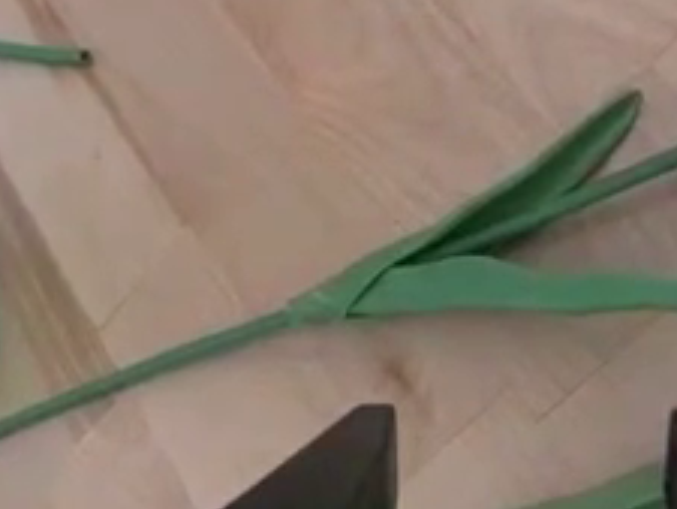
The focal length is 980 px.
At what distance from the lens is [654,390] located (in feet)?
0.674

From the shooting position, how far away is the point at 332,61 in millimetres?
262

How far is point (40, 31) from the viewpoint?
1.082 feet

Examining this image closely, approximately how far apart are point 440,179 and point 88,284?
0.403 ft

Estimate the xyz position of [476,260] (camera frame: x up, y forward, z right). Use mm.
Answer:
(-1, 219, 32)

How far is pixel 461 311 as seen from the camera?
0.232 meters

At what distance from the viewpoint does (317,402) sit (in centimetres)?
25.5

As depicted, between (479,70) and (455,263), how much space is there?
0.050 metres

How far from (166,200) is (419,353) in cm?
9.6

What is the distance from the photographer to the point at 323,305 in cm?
24.9

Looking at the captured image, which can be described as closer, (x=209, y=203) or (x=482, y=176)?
(x=482, y=176)

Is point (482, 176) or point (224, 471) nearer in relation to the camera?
point (482, 176)

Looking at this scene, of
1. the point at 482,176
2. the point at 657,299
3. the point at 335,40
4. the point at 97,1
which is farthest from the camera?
the point at 97,1

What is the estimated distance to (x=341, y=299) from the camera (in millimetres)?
244

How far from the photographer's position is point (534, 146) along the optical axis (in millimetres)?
227

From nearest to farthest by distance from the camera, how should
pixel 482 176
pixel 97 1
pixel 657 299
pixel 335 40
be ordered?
pixel 657 299 → pixel 482 176 → pixel 335 40 → pixel 97 1

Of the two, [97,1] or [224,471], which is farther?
[97,1]

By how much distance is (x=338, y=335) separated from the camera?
0.252 meters

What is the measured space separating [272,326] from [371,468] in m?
0.178

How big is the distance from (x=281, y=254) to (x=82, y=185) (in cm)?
8.0

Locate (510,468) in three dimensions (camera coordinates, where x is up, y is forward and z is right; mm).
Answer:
(-50, 224, 40)

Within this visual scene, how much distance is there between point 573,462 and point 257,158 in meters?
0.120

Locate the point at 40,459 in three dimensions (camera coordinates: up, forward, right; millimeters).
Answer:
(-63, 311, -91)
